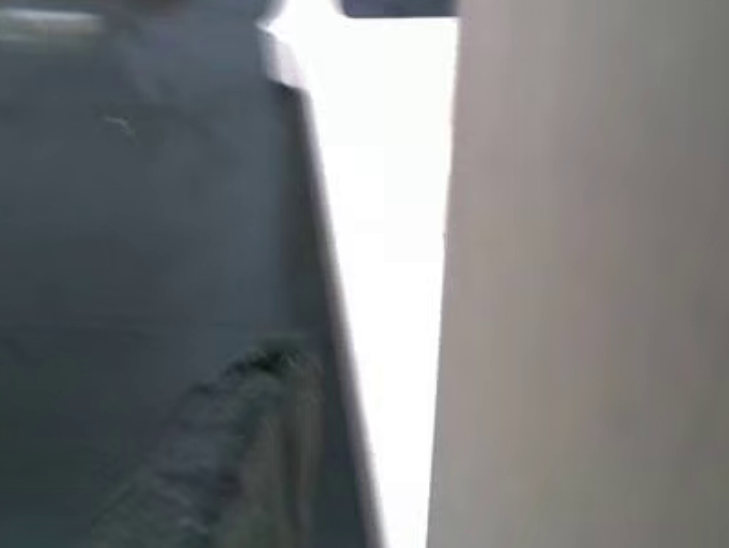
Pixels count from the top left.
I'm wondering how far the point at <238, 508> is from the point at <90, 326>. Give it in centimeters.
27.2 cm
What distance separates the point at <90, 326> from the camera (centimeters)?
32.2 cm
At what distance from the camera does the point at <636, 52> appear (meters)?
0.046 m
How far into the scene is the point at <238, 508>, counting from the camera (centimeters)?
7.0 cm
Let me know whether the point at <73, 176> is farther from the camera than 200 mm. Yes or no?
Yes
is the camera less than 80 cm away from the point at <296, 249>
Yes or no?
Yes
